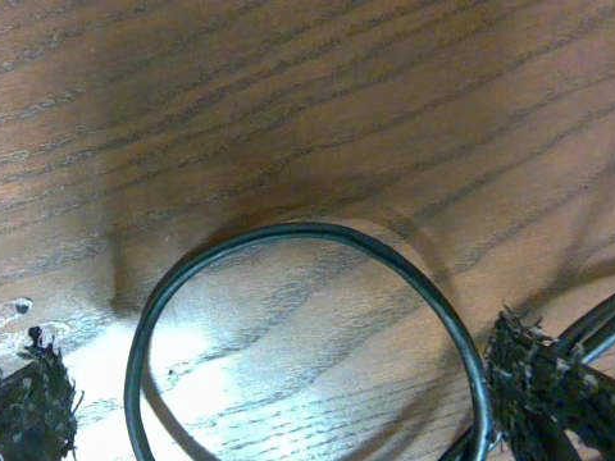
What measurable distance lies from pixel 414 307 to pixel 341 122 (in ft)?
0.195

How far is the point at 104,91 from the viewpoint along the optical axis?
0.342 ft

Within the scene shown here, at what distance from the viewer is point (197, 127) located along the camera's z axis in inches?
4.31

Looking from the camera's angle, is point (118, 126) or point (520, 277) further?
point (520, 277)

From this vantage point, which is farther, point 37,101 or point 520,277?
point 520,277

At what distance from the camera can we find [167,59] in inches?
4.14

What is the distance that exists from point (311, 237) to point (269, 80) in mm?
45

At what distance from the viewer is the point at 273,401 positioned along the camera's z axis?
12.8 cm

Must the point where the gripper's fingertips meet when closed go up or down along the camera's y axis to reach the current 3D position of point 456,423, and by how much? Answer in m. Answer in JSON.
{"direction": "down", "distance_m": 0.028}

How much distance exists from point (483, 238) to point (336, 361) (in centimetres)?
5.7

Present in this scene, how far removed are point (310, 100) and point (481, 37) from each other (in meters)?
0.050

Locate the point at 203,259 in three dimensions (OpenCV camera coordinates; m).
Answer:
(-0.030, 0.008, 0.115)

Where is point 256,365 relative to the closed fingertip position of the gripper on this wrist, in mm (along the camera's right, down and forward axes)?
(-6, 7, 31)

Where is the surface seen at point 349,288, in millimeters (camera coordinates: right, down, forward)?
(12, 17, 125)

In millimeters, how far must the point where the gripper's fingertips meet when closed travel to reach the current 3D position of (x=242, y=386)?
36

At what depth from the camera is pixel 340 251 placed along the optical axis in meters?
0.122

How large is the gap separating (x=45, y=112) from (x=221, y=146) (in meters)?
0.047

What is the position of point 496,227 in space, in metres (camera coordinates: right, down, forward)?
(0.055, -0.001, 0.128)

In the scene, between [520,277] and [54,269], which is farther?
[520,277]

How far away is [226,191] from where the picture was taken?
0.114 m

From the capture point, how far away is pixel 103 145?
106 mm

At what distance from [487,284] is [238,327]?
76 mm

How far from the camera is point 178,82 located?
10.7 cm

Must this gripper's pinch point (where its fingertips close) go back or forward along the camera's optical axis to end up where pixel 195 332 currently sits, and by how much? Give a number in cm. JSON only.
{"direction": "forward", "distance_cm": 2.6}

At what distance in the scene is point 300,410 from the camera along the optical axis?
0.427ft
